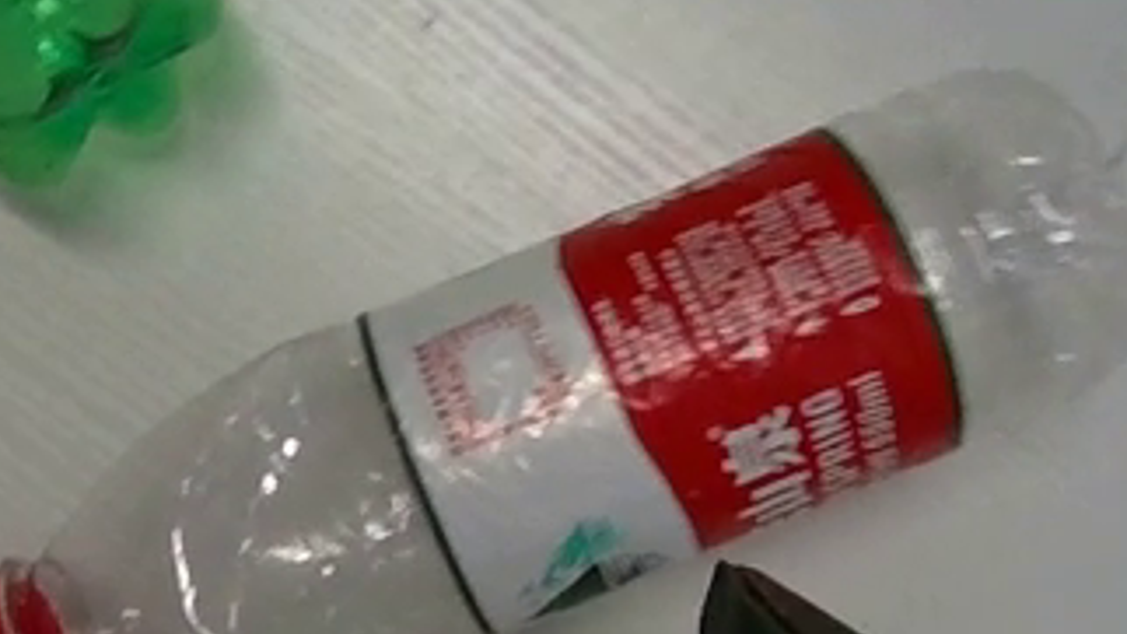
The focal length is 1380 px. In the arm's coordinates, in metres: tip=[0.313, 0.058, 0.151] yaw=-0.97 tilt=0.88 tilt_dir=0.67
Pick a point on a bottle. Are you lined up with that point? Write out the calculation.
Bottle: at (449, 467)
Where the gripper would land, going straight down: (396, 536)
Gap right in the image ≈ 0.009 m
Gap up in the image ≈ 0.012 m
Image right, in the arm's axes = (cos(yaw), sin(yaw)) = (cos(-0.97), sin(-0.97)) = (0.565, -0.825)
Image up, in the arm's axes = (-sin(yaw), cos(yaw)) = (0.825, 0.565)
Move = gap right · image right + gap up · image up = 0.009 · (0.565, -0.825) + 0.012 · (0.825, 0.565) = (0.015, -0.001) m
Goal = tip + move = (0.313, 0.058) + (0.015, -0.001) = (0.328, 0.057) m
Distance to move = √(0.015² + (-0.001)²) = 0.015 m
Lined up (within 0.02 m)? 0.015 < 0.02, so yes
